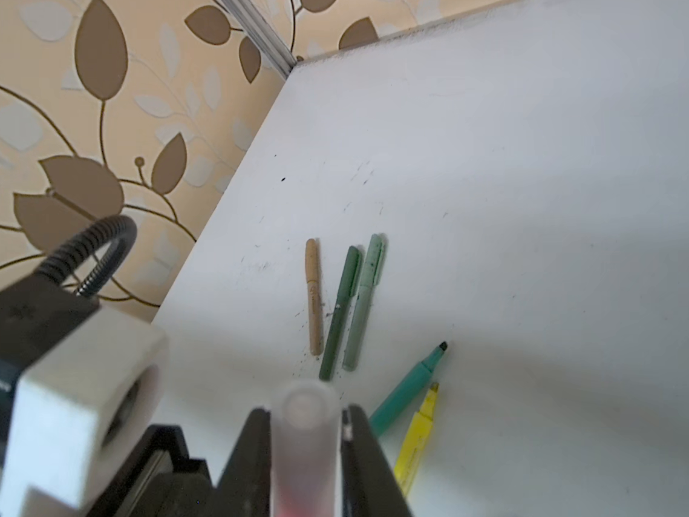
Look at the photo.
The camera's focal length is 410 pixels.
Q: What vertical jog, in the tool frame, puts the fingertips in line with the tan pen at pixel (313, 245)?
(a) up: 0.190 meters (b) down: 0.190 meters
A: (b)
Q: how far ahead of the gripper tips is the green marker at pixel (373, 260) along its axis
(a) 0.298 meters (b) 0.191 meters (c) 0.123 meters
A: (a)
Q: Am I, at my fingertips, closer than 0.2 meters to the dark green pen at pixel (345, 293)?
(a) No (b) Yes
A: (a)
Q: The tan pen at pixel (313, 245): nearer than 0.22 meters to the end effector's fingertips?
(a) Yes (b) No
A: (b)
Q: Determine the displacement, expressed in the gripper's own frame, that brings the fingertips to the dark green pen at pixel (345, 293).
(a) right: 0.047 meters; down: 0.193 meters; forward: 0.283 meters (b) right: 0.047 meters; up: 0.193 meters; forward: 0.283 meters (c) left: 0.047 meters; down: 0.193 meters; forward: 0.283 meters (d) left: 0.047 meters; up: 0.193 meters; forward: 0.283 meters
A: (a)
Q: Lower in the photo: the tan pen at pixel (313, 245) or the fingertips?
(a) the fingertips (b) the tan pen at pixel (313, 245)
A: (a)
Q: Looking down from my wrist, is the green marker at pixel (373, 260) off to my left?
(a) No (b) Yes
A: (a)
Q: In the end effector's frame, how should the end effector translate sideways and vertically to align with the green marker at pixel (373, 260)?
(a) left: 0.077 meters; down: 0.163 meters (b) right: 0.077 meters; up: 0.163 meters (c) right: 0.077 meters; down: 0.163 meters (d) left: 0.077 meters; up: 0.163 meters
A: (c)
